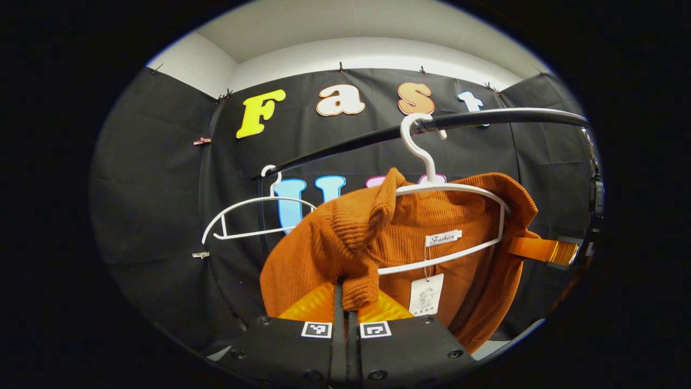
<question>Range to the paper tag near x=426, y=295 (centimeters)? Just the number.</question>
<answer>17.6</answer>
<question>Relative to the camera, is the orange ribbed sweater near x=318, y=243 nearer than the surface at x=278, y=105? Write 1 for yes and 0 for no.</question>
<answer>1</answer>
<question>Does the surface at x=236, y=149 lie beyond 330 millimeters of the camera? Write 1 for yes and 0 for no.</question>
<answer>1</answer>
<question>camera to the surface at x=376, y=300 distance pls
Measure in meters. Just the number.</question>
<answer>0.095</answer>
